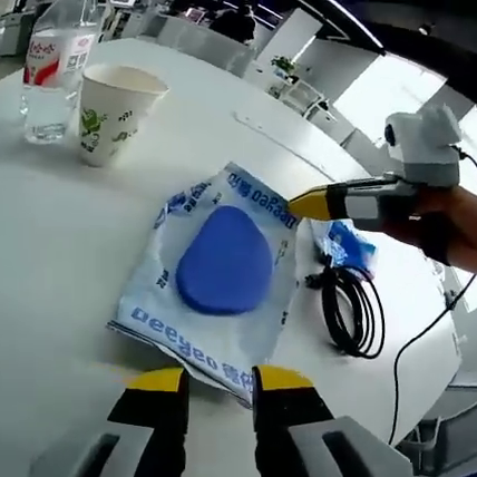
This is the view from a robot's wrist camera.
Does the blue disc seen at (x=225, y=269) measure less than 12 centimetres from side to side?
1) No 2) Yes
2) Yes
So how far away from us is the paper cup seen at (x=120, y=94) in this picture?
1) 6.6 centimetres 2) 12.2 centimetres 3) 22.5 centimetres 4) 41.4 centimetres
2) 12.2 centimetres
